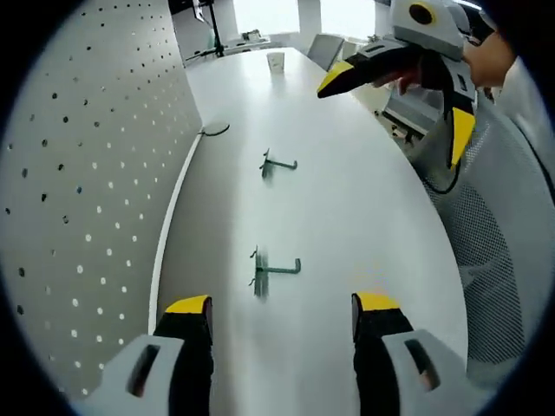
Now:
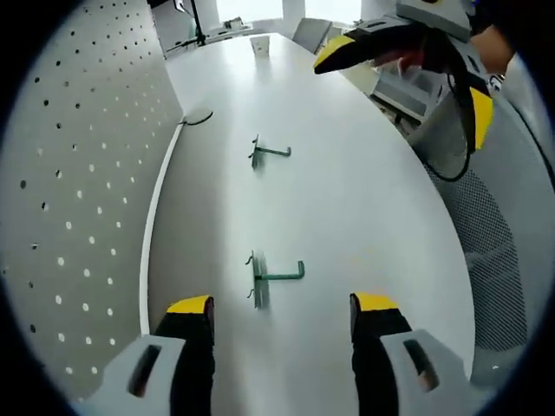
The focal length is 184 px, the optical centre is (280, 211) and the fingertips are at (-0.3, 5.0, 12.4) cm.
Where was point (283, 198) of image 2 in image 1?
[287, 205]
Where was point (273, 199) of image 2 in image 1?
[279, 206]
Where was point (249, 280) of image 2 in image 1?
[252, 271]
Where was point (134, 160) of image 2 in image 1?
[151, 177]
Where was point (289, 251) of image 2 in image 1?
[290, 251]
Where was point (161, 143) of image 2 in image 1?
[181, 151]
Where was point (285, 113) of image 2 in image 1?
[296, 129]
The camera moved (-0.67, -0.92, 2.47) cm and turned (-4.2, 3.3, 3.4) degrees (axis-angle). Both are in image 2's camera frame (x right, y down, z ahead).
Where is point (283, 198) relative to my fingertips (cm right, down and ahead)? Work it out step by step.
Same point in image 1: (287, 205)
Lens distortion: small
Corrected for the turn = (287, 205) rotated by (4.2, -3.3, -3.4) degrees = (276, 191)
Disparity in x = 276 - 283 = -7 px, too small to triangulate
Estimated depth ~ 17.8 cm
Right of the camera = (x - centre x) * depth / focal length = (283 - 280) * 17.8 / 184 = 0.3 cm
Down from the camera = (y - centre y) * depth / focal length = (198 - 211) * 17.8 / 184 = -1.3 cm
Offset = (right, down, depth) - fingertips = (0.3, -1.3, 17.8) - (-0.3, 5.0, 12.4) = (0.6, -6.3, 5.4) cm
Would closing now pinch that exact spot? no
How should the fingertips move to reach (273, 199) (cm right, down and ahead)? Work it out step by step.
Same point in image 1: (279, 206)
Lens distortion: small
Corrected for the turn = (279, 206) rotated by (4.2, -3.3, -3.4) degrees = (268, 193)
Disparity in y = 193 - 199 = -6 px, too small to triangulate
Estimated depth ~ 17.8 cm
Right of the camera = (x - centre x) * depth / focal length = (273 - 280) * 17.8 / 184 = -0.7 cm
Down from the camera = (y - centre y) * depth / focal length = (199 - 211) * 17.8 / 184 = -1.2 cm
Offset = (right, down, depth) - fingertips = (-0.7, -1.2, 17.8) - (-0.3, 5.0, 12.4) = (-0.4, -6.2, 5.4) cm
Would closing now pinch that exact spot? no
